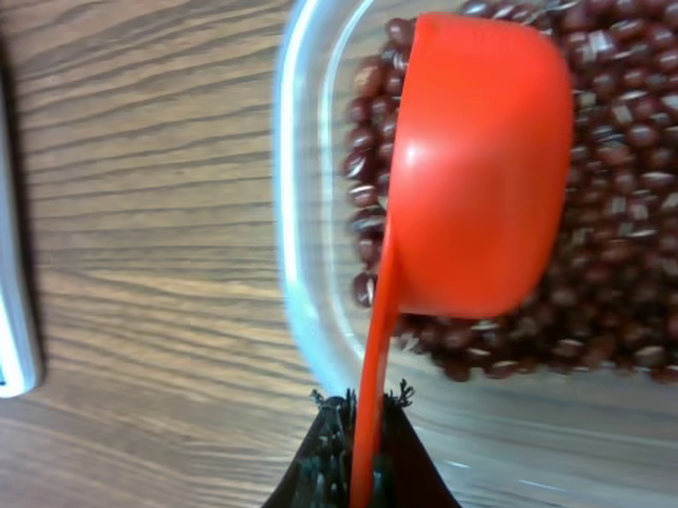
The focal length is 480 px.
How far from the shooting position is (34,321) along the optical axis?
0.820 feet

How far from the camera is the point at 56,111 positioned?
227 millimetres

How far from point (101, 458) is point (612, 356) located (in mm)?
240

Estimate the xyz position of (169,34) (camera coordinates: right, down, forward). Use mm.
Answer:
(-69, -90, 197)

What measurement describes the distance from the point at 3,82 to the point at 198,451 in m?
0.197

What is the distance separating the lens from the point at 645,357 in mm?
108

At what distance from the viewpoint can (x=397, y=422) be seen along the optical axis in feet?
0.259

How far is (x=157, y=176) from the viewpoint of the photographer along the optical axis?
208mm

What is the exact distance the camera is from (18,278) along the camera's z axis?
0.236m

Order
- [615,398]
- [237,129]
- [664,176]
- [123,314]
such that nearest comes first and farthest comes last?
[664,176] < [615,398] < [237,129] < [123,314]

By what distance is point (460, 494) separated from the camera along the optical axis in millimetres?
173

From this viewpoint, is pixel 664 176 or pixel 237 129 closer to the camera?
pixel 664 176

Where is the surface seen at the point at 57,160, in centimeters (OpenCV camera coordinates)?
(-13.1, -4.4, 23.0)

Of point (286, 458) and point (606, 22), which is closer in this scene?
point (606, 22)

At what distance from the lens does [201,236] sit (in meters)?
0.204

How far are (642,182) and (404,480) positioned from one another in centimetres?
9.6

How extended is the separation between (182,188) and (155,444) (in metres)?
0.121

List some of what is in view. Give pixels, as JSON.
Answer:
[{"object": "tub", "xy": [305, 208]}, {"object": "scoop", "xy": [473, 163]}]
